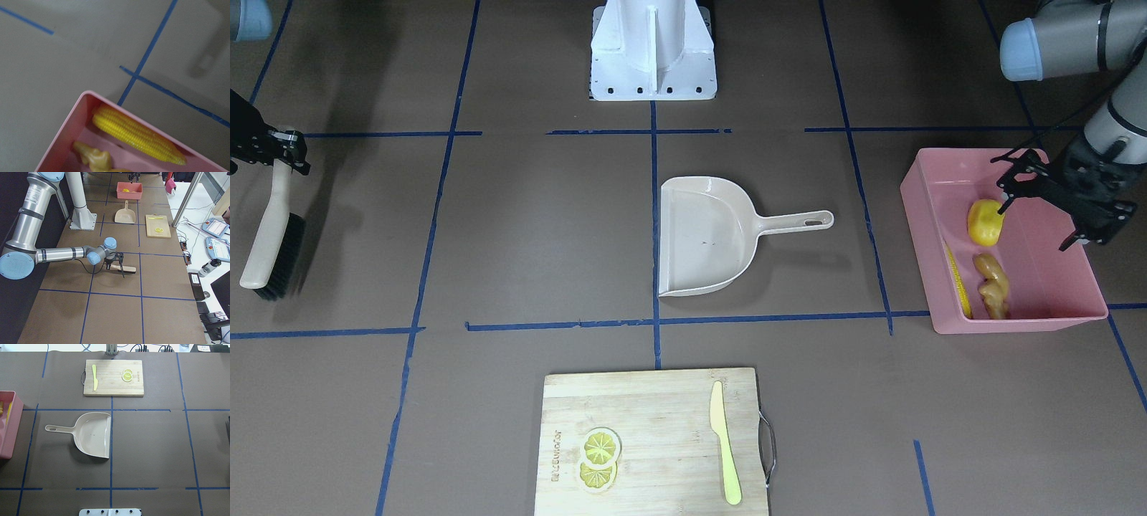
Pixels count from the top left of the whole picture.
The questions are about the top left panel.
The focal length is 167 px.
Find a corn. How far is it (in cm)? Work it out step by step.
Location: (138, 134)
Opposite edges: (93, 111), (185, 162)
Size in pixels = sqrt((185 - 93)^2 + (162 - 111)^2) = 105 px
Physical size ≈ 18.5 cm
Distance = focal length * physical size / size in pixels = 167 * 18.5 / 105 = 29.4 cm
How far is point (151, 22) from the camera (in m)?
0.35
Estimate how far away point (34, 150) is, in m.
0.36
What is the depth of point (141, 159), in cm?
32.5
